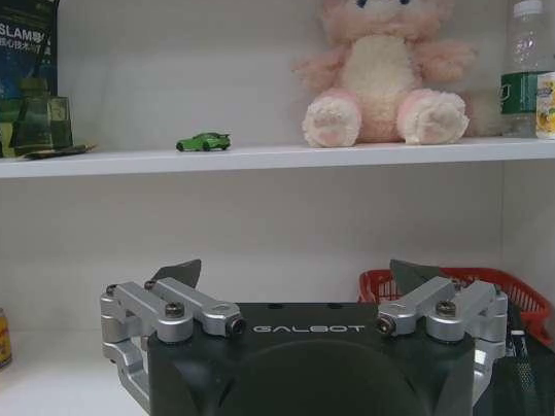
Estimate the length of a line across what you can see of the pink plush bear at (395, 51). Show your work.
True size ≈ 20.7 cm
Edge pixels: (319, 54), (473, 49)
Apparent size = √((473 − 319)² + (54 − 49)²) = 154 px
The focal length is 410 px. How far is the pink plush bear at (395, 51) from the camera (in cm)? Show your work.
Depth = focal length × true size ÷ apparent size = 410 × 20.7 ÷ 154 = 55.1 cm
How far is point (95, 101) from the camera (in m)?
0.713
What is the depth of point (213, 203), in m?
0.720
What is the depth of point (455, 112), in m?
0.457
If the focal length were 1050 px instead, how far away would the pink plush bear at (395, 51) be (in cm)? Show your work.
Depth = focal length × true size ÷ apparent size = 1050 × 20.7 ÷ 154 = 141.1 cm
